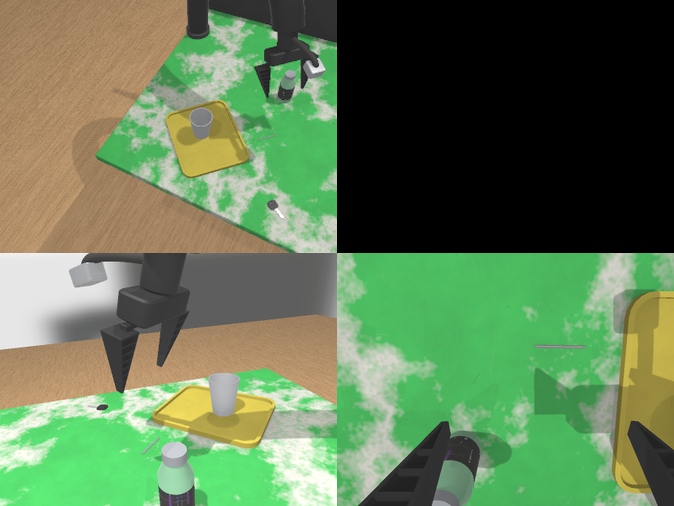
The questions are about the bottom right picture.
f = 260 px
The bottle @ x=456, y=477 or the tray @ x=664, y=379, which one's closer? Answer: bottle
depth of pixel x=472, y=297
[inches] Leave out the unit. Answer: 11.2
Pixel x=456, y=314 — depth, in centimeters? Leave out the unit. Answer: 28.8
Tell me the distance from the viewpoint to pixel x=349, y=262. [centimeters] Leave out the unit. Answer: 27.8
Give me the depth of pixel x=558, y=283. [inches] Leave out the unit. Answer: 11.0
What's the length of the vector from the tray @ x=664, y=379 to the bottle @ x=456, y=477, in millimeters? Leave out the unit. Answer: 253
